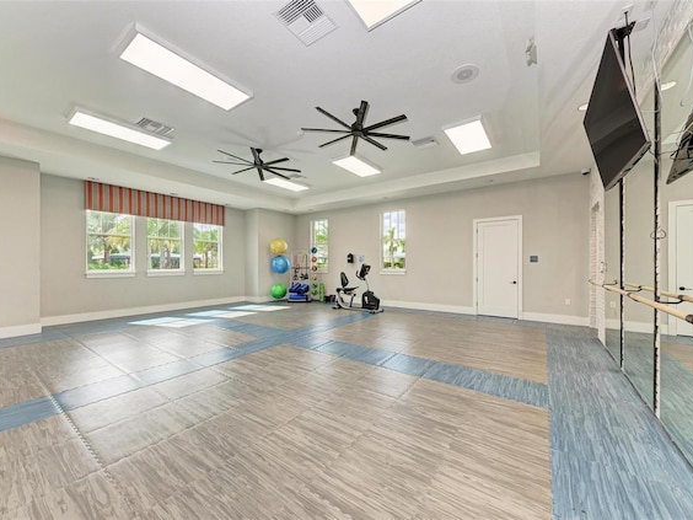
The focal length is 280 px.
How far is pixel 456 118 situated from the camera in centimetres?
416

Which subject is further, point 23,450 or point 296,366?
point 296,366

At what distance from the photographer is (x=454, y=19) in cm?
246

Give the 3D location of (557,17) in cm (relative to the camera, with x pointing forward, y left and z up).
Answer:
(213, -170, 194)

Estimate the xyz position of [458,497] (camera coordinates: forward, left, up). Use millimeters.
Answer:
(1575, -658, -1370)

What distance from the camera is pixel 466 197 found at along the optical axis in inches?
277

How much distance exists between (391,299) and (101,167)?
23.9 ft

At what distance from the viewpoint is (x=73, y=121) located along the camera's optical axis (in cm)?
455

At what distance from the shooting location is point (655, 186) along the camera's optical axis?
7.46 ft

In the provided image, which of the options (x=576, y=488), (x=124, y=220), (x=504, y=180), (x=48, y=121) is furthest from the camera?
(x=124, y=220)

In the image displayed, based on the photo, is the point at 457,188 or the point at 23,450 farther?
the point at 457,188

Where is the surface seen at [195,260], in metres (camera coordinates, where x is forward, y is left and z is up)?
(8.88, 4.53, 0.01)

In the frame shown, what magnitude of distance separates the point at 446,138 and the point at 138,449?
5.48 metres

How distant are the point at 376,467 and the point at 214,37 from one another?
3973 millimetres

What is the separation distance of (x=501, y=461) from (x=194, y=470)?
204cm

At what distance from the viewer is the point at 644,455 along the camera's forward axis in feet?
5.96

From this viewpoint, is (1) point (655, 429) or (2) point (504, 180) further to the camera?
(2) point (504, 180)

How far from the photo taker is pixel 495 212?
21.6ft

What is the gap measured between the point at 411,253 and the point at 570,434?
240 inches

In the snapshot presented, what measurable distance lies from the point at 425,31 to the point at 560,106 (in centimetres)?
207

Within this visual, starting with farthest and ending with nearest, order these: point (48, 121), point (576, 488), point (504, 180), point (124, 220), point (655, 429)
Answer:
point (124, 220) > point (504, 180) > point (48, 121) > point (655, 429) > point (576, 488)

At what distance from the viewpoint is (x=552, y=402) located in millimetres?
2536

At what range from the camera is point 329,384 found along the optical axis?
3.11 m
